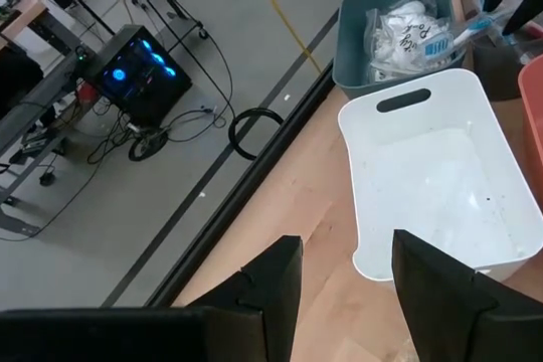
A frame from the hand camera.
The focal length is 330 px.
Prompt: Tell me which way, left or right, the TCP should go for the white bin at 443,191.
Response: Right

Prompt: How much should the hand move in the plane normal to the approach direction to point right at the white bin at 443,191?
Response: Right 12.2 cm; down 6.7 cm

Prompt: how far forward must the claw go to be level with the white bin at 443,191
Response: Approx. 21.9 cm

